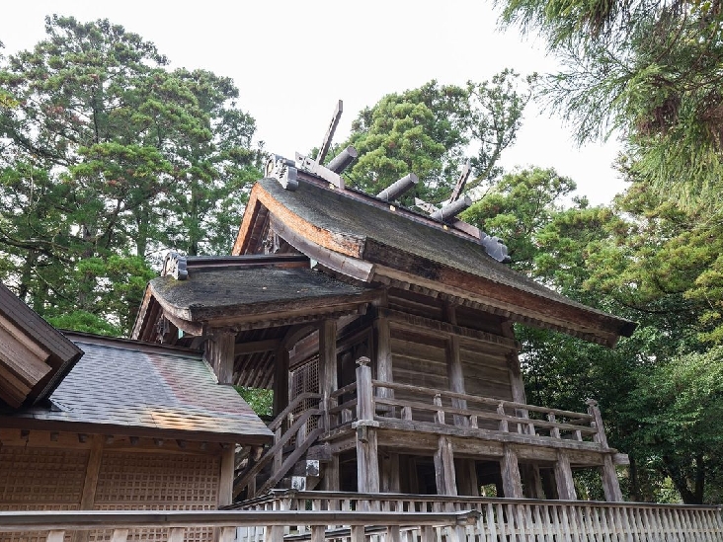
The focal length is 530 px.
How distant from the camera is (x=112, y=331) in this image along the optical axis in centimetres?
1272

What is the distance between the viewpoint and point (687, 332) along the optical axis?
49.9ft

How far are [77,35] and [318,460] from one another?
78.9 ft

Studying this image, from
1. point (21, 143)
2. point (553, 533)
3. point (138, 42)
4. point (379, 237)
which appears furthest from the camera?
point (138, 42)

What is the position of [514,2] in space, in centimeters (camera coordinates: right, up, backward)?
(186, 327, -643)

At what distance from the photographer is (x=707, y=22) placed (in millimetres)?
6187

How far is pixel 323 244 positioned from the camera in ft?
29.9

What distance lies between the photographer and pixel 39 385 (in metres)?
4.34

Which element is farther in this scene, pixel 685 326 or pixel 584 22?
pixel 685 326

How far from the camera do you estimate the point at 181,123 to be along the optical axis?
20240 mm

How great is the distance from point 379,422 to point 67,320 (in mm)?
8701

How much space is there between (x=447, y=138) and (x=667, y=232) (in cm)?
1250

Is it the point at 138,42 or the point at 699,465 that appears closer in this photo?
the point at 699,465

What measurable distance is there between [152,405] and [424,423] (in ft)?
13.1

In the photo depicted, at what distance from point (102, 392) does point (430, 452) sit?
511 cm

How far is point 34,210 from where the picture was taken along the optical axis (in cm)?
1596

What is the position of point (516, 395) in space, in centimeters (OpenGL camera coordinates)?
(318, -256, -1088)

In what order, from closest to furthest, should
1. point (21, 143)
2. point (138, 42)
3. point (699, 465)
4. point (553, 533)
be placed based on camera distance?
point (553, 533), point (699, 465), point (21, 143), point (138, 42)

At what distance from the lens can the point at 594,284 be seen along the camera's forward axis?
15.5 meters

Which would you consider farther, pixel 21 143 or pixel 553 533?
pixel 21 143

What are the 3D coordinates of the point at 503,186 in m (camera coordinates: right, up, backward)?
(5.62, 3.37, -20.94)

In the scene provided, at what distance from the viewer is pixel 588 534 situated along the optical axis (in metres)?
7.63

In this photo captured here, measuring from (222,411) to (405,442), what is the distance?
2909 millimetres
